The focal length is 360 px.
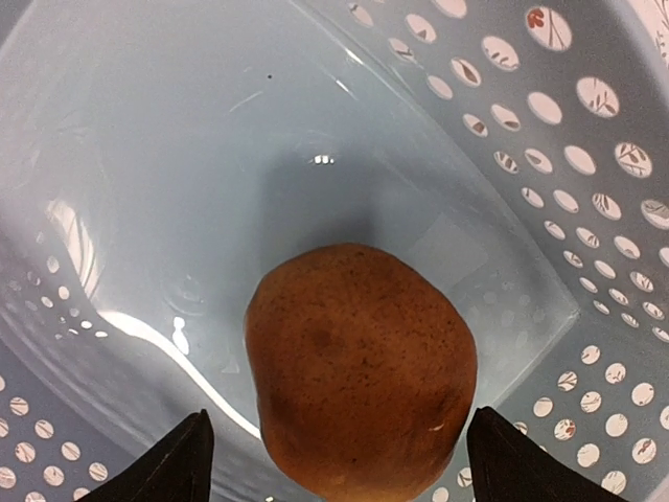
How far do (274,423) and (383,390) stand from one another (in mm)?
30

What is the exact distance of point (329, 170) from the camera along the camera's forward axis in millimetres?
112

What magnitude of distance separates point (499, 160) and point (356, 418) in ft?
0.271

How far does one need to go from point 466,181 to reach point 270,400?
9.3cm

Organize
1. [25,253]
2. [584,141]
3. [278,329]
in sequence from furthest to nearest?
1. [25,253]
2. [278,329]
3. [584,141]

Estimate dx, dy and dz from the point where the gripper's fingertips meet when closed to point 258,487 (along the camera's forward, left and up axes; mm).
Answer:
(47, 38, -61)

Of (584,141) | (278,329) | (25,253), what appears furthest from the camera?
(25,253)

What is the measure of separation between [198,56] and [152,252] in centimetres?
6.8

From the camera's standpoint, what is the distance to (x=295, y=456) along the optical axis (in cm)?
8.0

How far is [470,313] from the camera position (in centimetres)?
12.8

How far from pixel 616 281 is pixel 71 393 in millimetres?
219

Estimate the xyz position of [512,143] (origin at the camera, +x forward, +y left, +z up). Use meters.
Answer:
(0.085, -0.047, 0.028)

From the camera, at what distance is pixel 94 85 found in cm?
9.7

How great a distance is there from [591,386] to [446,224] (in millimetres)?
88

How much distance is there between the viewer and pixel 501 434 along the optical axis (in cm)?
7.3

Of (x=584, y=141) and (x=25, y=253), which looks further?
(x=25, y=253)

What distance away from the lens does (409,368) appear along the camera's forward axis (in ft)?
0.257

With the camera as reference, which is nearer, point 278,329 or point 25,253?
point 278,329

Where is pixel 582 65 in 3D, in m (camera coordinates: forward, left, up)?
(0.044, -0.041, 0.031)

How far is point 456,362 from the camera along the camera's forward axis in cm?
8.3

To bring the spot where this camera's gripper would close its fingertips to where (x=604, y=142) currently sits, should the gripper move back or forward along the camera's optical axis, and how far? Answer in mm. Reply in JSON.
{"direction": "back", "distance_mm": 39}

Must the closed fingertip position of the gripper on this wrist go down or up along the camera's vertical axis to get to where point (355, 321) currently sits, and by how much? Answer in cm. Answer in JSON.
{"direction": "up", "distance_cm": 3.6}

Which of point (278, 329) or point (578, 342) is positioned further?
point (578, 342)

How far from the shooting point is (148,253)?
0.370 ft

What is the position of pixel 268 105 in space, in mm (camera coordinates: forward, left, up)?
(105, 21, 45)

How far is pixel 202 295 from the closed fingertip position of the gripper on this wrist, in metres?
0.065

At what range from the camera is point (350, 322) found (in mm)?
81
